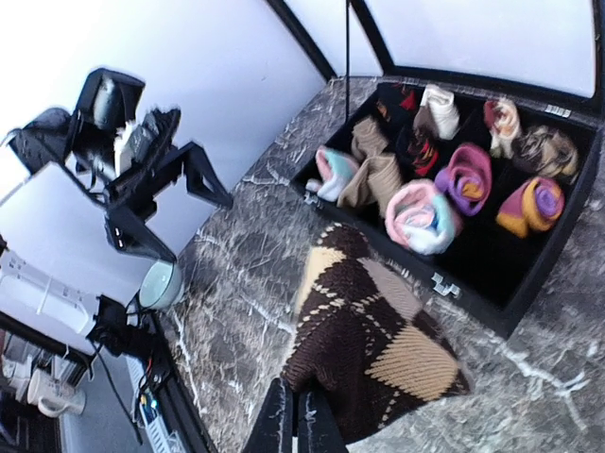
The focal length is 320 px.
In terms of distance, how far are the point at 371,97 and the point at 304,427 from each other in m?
0.504

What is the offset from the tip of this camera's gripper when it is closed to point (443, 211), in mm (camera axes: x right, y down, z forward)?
(138, -66, 182)

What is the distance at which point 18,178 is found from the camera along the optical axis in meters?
0.291

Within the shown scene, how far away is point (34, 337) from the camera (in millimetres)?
586

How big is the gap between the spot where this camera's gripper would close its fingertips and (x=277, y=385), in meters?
0.012

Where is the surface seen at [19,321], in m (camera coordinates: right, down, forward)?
(-0.668, 0.230, 0.571)

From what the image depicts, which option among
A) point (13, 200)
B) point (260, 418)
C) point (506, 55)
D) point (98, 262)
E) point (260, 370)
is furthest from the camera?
point (98, 262)

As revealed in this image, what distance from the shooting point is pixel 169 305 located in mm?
592

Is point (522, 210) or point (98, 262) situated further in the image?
point (98, 262)

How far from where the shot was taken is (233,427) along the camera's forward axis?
38.0 cm

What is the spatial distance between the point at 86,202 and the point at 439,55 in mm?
723

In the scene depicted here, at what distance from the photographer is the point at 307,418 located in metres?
0.069

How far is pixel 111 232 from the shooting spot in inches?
11.43

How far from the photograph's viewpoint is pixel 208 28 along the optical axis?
617 millimetres

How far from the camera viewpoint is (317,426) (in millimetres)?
66

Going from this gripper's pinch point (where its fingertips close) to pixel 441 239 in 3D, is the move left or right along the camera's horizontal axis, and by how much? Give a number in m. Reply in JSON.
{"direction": "right", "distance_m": 0.130}

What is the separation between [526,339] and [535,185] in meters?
0.148

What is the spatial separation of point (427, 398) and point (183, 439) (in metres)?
0.481

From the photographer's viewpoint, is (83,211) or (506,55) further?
(83,211)

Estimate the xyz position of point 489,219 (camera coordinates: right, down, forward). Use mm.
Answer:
(204, -8, 296)

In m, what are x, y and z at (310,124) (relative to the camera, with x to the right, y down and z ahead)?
(0.038, -0.231, 0.700)

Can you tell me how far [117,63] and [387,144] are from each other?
0.550m

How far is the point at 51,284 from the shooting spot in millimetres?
421

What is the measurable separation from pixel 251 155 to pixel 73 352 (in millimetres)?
695

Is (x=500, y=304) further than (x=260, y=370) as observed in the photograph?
No

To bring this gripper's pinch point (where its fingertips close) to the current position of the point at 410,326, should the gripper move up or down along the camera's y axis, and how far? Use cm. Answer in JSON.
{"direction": "up", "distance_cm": 2.0}

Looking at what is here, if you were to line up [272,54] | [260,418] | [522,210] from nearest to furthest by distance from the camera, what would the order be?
[260,418] < [522,210] < [272,54]
